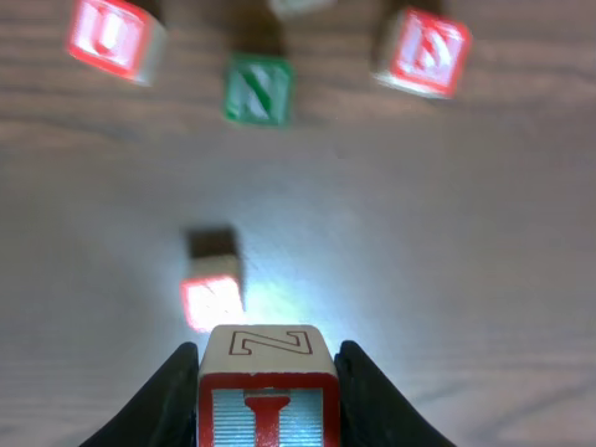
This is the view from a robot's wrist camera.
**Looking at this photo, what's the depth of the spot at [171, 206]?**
22.4 cm

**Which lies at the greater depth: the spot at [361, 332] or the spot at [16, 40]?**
the spot at [361, 332]

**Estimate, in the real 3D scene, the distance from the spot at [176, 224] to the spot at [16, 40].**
12.5 cm

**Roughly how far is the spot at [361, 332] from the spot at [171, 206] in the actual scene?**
14.1 cm

